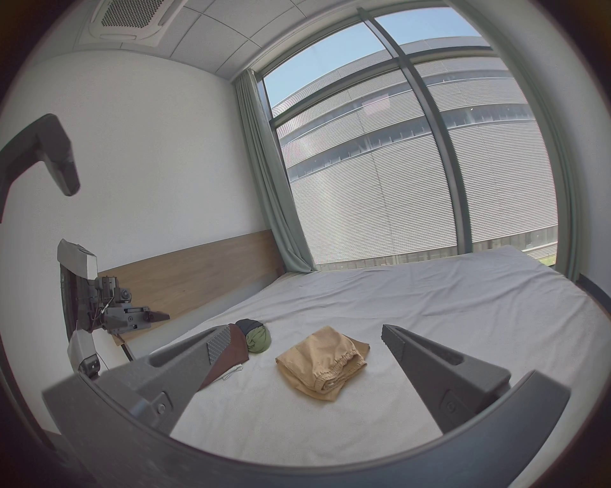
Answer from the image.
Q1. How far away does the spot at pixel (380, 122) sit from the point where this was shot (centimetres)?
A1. Looks like 109.5 cm.

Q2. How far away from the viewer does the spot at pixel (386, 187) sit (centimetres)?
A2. About 119.0 cm.

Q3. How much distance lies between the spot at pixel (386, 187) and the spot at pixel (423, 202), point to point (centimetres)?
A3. Somewhere around 31.0 cm.

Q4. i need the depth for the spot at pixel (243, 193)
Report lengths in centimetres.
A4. 148.0 cm from the camera.

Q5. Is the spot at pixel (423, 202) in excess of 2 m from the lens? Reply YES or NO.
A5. NO

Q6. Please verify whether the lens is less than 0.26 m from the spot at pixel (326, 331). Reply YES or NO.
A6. NO

